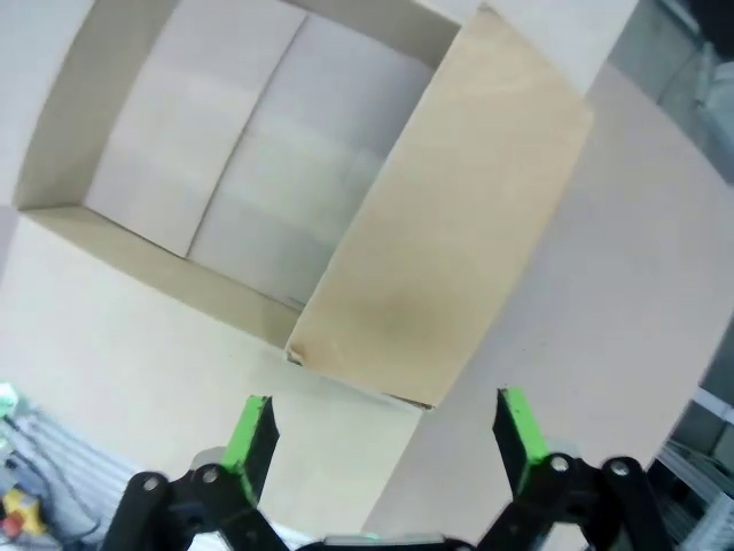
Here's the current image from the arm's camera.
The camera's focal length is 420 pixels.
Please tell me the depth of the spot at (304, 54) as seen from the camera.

31.4 centimetres.

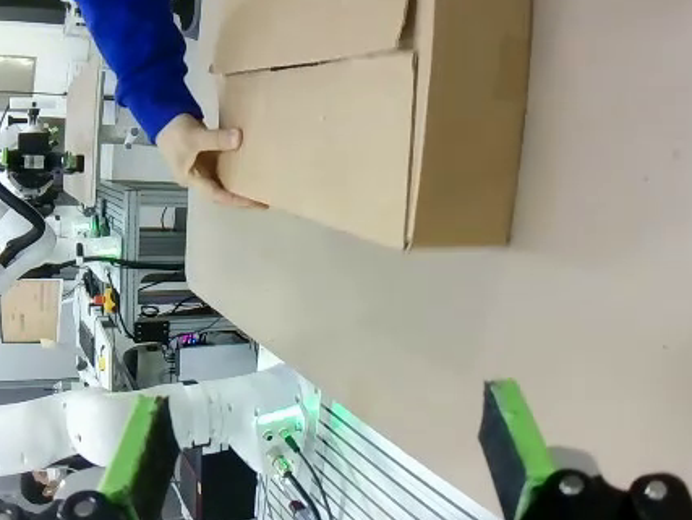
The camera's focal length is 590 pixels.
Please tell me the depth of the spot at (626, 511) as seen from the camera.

9.4 centimetres.

